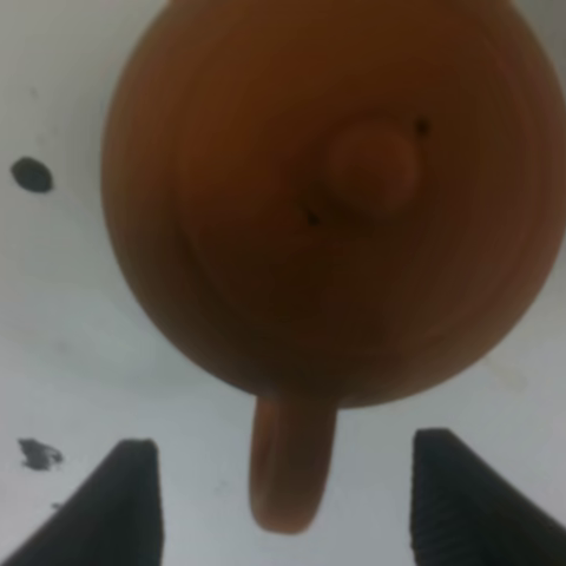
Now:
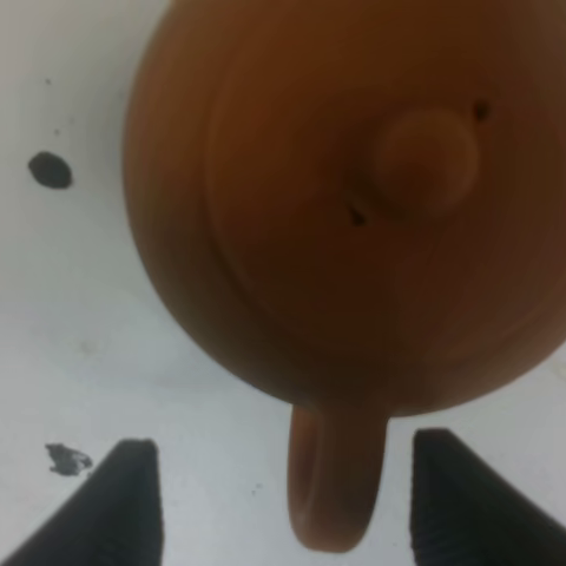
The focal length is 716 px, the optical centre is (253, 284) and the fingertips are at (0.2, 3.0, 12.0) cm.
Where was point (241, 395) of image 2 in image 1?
[211, 393]
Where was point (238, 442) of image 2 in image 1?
[208, 439]
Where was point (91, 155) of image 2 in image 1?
[72, 162]
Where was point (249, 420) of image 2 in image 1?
[218, 417]
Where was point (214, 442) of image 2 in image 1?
[184, 439]
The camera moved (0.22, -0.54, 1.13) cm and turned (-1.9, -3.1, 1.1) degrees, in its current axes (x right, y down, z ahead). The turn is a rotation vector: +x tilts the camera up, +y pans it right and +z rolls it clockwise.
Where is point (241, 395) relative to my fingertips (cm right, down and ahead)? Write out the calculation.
Match in image 1: (211, 393)
Lens distortion: small
Without the rotation = (211, 393) rotated by (1.9, 3.1, -1.1) degrees = (252, 369)
Disparity in y = 369 − 395 = -26 px
Pixels from centre = 369 − 284 = 85 px
Depth = (focal length × move down − pixels from centre × move ahead) ÷ disparity = (716 × (-0.54) − 85 × 1.13) ÷ (-26) = (-386.64 − 96.05) ÷ (-26) = -482.69 ÷ (-26) = 18.6 cm
Right of the camera = (x − centre x) × depth ÷ focal length = (241 − 253) × 18.6 ÷ 716 = -0.3 cm
Down from the camera = (y − centre y) × depth ÷ focal length = (395 − 284) × 18.6 ÷ 716 = 2.9 cm
Offset = (right, down, depth) − fingertips = (-0.3, 2.9, 18.6) − (0.2, 3.0, 12.0) = (-0.5, -0.1, 6.6) cm
Between the fingers? no
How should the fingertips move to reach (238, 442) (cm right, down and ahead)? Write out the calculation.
Match in image 1: (208, 439)
Lens distortion: small
Without the rotation = (208, 439) rotated by (1.9, 3.1, -1.1) degrees = (250, 415)
Disparity in y = 415 − 442 = -27 px
Pixels from centre = 415 − 284 = 131 px
Depth = (focal length × move down − pixels from centre × move ahead) ÷ disparity = (716 × (-0.54) − 131 × 1.13) ÷ (-27) = (-386.64 − 148.03) ÷ (-27) = -534.67 ÷ (-27) = 19.8 cm
Right of the camera = (x − centre x) × depth ÷ focal length = (238 − 253) × 19.8 ÷ 716 = -0.4 cm
Down from the camera = (y − centre y) × depth ÷ focal length = (442 − 284) × 19.8 ÷ 716 = 4.4 cm
Offset = (right, down, depth) − fingertips = (-0.4, 4.4, 19.8) − (0.2, 3.0, 12.0) = (-0.6, 1.4, 7.8) cm
Between the fingers? no
